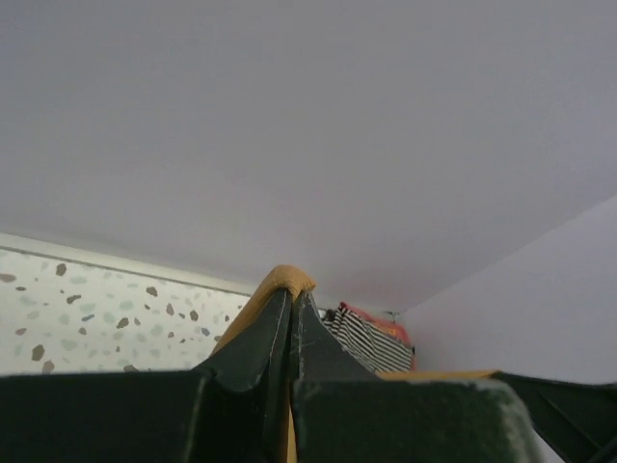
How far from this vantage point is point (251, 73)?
15.36 inches

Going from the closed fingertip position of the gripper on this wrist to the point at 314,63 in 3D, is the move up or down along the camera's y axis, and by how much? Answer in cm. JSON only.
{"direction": "up", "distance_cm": 20.4}

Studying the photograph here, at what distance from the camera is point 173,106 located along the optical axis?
0.408 meters

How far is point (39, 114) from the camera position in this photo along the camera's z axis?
391 mm

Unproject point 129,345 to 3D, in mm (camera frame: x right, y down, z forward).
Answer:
(-264, 158, 531)

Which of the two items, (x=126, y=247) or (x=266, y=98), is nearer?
(x=266, y=98)

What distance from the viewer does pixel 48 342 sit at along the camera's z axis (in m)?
0.473

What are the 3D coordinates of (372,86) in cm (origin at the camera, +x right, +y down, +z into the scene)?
(6.6, -16.8, 42.5)

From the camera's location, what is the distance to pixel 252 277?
0.730m

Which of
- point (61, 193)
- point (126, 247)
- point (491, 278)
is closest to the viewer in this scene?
point (61, 193)

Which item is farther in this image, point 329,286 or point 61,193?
point 329,286

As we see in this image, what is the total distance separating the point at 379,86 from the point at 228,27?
0.571ft

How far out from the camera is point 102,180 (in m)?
0.478

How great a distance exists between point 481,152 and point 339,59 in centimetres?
26.9

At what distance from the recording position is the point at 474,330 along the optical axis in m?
0.833

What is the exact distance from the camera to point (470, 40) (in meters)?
0.396

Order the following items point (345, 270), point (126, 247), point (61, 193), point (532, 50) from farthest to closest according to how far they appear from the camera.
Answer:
point (345, 270) > point (126, 247) > point (61, 193) > point (532, 50)

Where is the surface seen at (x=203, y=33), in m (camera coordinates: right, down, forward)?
(-0.104, -0.189, 0.350)

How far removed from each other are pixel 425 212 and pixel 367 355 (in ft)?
1.017

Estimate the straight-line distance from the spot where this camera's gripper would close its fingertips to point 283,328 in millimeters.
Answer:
46

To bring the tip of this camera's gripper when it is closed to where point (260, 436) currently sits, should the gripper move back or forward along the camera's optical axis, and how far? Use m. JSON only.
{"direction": "back", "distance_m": 0.091}

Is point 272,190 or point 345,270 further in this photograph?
point 345,270

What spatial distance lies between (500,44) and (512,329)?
0.581m

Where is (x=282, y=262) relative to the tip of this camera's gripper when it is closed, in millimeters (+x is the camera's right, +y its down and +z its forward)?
(-51, 28, 556)

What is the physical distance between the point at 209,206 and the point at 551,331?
0.669 m

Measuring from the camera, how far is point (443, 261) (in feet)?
2.613

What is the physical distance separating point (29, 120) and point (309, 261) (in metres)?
0.468
